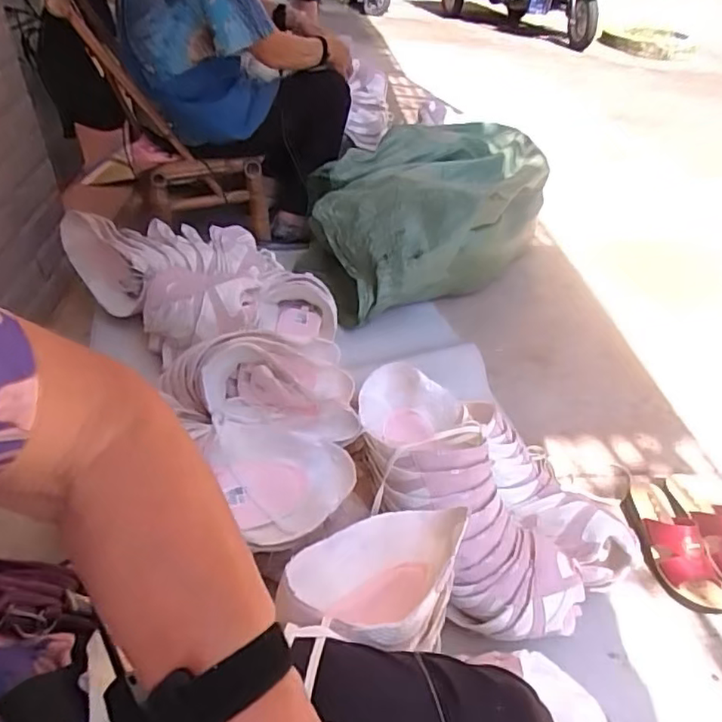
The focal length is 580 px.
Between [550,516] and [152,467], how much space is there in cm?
67.4

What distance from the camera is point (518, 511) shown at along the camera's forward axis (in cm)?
82.9

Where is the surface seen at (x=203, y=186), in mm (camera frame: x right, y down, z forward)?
(-411, -465, 1579)

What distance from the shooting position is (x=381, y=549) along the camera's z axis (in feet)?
1.910

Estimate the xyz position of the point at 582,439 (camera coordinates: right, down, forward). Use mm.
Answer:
(434, 151, 1100)

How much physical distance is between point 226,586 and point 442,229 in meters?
1.071

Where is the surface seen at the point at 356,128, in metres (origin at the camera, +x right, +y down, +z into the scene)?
(-0.006, -0.643, 1.606)

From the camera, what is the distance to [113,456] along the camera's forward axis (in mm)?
263

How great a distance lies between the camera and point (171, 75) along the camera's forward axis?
1266 millimetres

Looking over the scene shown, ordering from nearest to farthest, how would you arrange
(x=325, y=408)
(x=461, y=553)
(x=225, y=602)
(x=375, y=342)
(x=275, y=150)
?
1. (x=225, y=602)
2. (x=461, y=553)
3. (x=325, y=408)
4. (x=375, y=342)
5. (x=275, y=150)

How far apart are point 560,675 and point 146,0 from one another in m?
1.401

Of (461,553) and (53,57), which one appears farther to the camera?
(53,57)

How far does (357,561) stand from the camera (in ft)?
1.900

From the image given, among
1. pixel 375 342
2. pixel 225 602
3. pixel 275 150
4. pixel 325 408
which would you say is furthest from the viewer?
pixel 275 150

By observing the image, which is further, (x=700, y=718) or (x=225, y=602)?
(x=700, y=718)

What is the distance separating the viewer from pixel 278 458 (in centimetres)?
78.5

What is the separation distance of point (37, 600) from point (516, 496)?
63.2 cm

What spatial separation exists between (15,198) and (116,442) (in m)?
1.054

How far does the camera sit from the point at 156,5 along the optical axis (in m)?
1.202

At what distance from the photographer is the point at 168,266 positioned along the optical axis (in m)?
1.197

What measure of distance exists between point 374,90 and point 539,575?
1.522 meters

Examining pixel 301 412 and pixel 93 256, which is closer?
pixel 301 412

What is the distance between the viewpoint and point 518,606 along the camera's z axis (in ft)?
2.333
